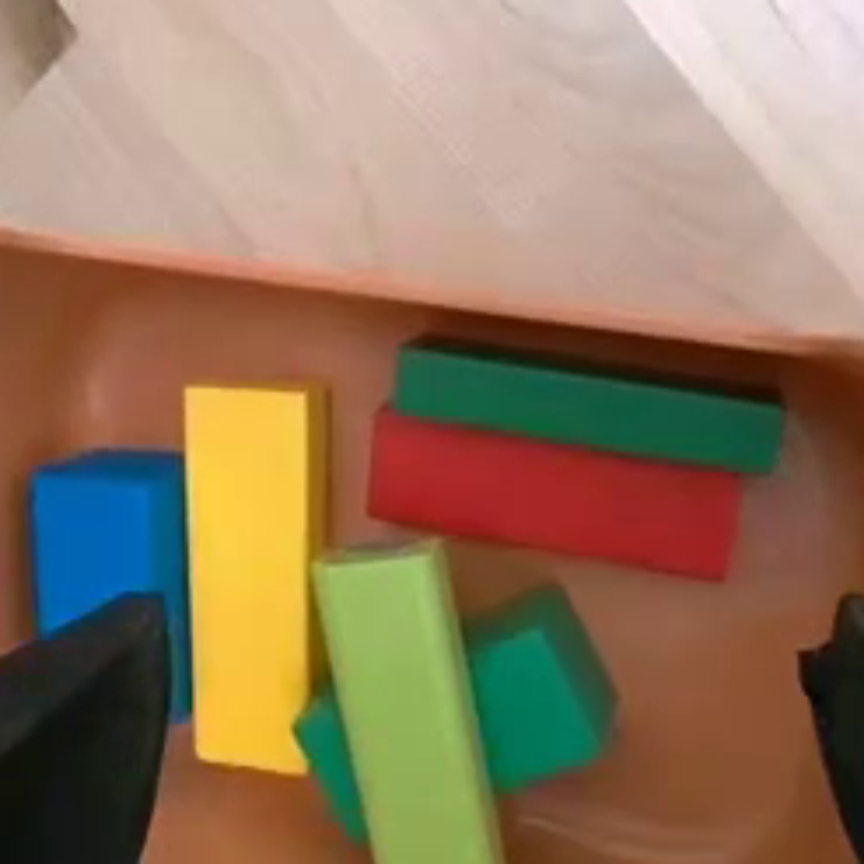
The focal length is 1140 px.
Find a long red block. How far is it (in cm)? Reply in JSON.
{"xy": [477, 484], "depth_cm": 23.3}
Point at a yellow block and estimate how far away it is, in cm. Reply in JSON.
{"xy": [253, 425], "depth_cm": 24.5}
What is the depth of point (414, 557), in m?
0.213
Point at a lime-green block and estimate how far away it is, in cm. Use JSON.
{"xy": [376, 585], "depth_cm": 21.6}
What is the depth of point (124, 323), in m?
0.264
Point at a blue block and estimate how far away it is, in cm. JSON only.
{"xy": [103, 494], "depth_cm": 24.5}
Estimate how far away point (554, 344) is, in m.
0.232
